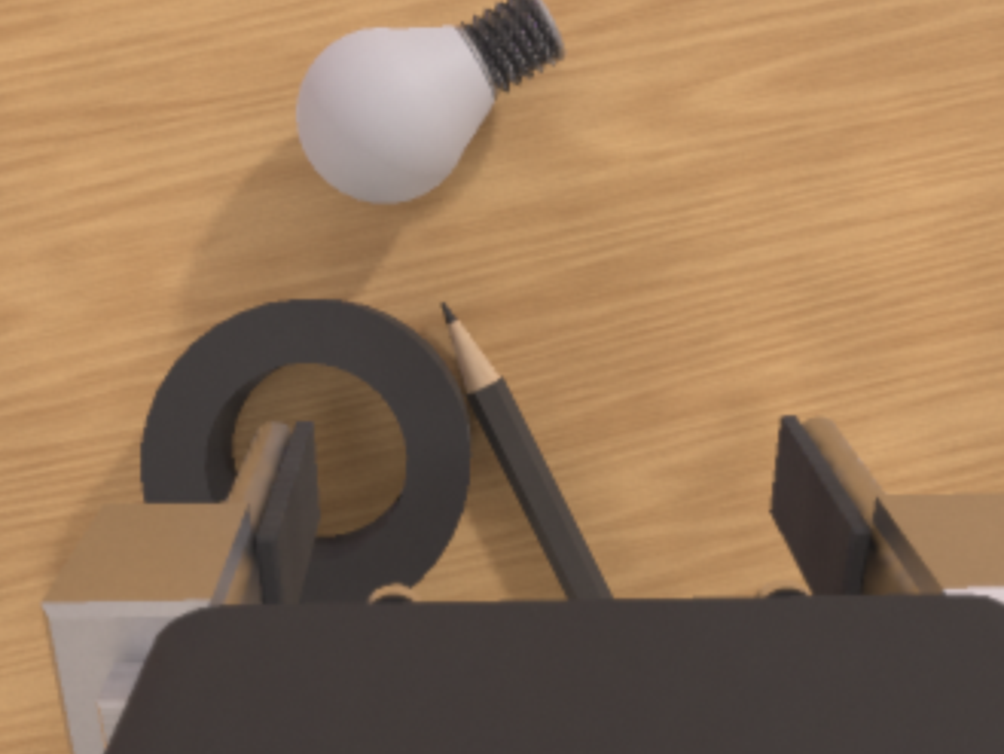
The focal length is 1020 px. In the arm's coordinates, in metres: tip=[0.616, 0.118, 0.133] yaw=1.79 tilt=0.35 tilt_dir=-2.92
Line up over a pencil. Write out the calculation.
Pencil: at (526, 468)
Where the gripper would land: (530, 427)
Gap right in the image ≈ 0.000 m
Gap up in the image ≈ -0.006 m
Image right, in the arm's axes = (cos(yaw), sin(yaw)) = (cos(1.79), sin(1.79)) = (-0.217, 0.976)
Image up, in the arm's axes = (-sin(yaw), cos(yaw)) = (-0.976, -0.217)
Move = gap right * image right + gap up * image up = 0.000 * (-0.217, 0.976) + (-0.006) * (-0.976, -0.217) = (0.006, 0.001) m
New position = tip + move = (0.616, 0.118) + (0.006, 0.001) = (0.622, 0.119) m
Distance to move = sqrt(0.006^2 + 0.001^2) = 0.006 m
Lined up to begin with (within 0.02 m)? 0.006 < 0.02, so yes
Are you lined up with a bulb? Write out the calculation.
Bulb: at (416, 96)
Where the gripper would land: (530, 427)
Gap right in the image ≈ -0.018 m
Gap up in the image ≈ 0.054 m
Image right, in the arm's axes = (cos(yaw), sin(yaw)) = (cos(1.79), sin(1.79)) = (-0.217, 0.976)
Image up, in the arm's axes = (-sin(yaw), cos(yaw)) = (-0.976, -0.217)
Move = gap right * image right + gap up * image up = -0.018 * (-0.217, 0.976) + 0.054 * (-0.976, -0.217) = (-0.049, -0.029) m
New position = tip + move = (0.616, 0.118) + (-0.049, -0.029) = (0.567, 0.089) m
Distance to move = sqrt((-0.049)^2 + (-0.029)^2) = 0.057 m
Lined up (within 0.02 m)? 0.057 >= 0.02, so no
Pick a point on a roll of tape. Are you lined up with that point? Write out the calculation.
Roll of tape: at (361, 346)
Where the gripper would land: (530, 427)
Gap right in the image ≈ -0.027 m
Gap up in the image ≈ 0.015 m
Image right, in the arm's axes = (cos(yaw), sin(yaw)) = (cos(1.79), sin(1.79)) = (-0.217, 0.976)
Image up, in the arm's axes = (-sin(yaw), cos(yaw)) = (-0.976, -0.217)
Move = gap right * image right + gap up * image up = -0.027 * (-0.217, 0.976) + 0.015 * (-0.976, -0.217) = (-0.009, -0.030) m
New position = tip + move = (0.616, 0.118) + (-0.009, -0.030) = (0.607, 0.088) m
Distance to move = sqrt((-0.009)^2 + (-0.030)^2) = 0.031 m
Lined up (within 0.02 m)? 0.031 >= 0.02, so no
